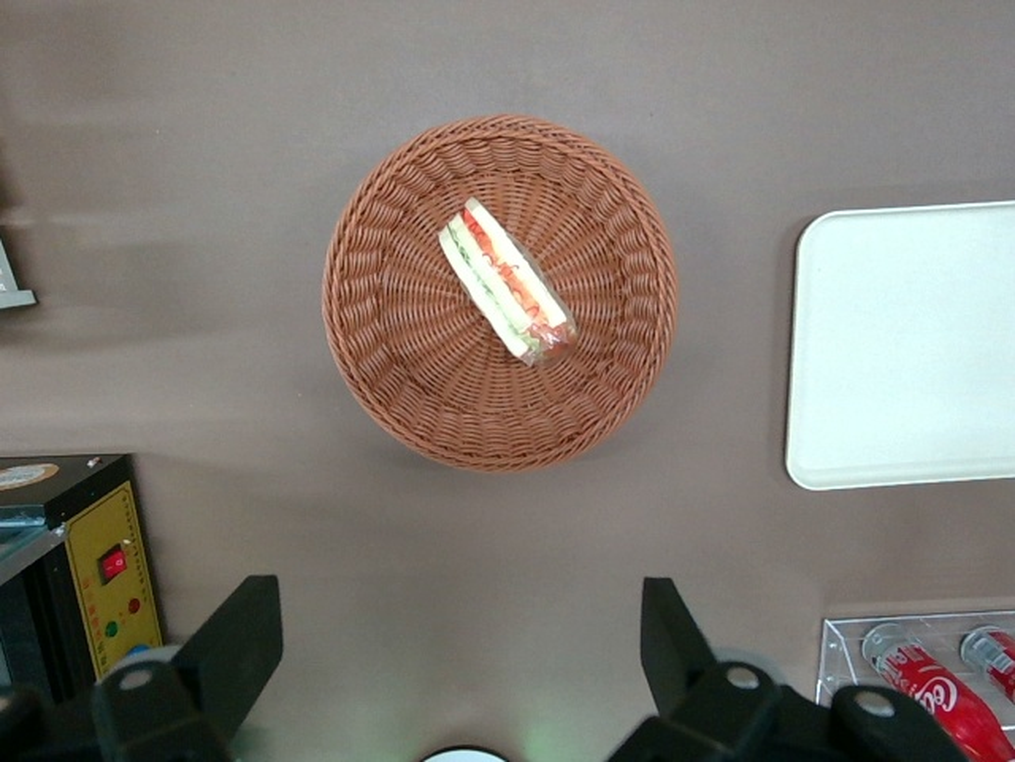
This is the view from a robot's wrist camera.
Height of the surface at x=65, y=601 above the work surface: 127 mm
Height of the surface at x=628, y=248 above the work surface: 28 mm
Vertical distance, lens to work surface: 564 mm
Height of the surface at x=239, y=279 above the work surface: 0 mm
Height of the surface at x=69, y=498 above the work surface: 96 mm
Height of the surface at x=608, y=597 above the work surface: 0 mm
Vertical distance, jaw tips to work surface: 419 mm
